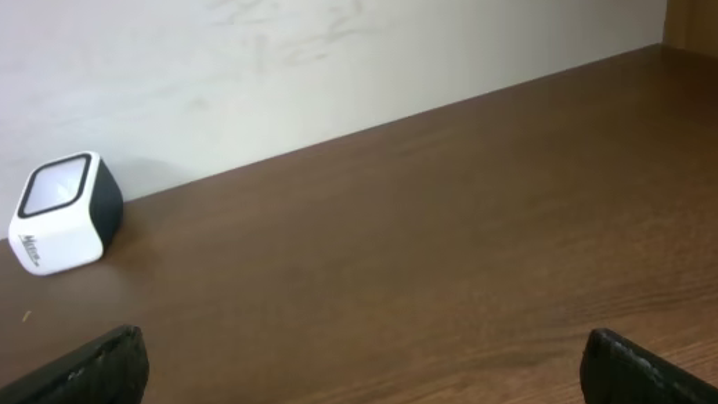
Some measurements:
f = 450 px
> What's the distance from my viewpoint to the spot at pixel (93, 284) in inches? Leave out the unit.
18.1
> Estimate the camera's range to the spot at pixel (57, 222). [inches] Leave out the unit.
18.6
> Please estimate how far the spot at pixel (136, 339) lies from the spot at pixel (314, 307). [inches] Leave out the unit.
10.5
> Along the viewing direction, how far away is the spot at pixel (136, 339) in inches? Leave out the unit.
3.7
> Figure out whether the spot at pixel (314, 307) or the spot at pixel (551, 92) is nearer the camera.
spot at pixel (314, 307)
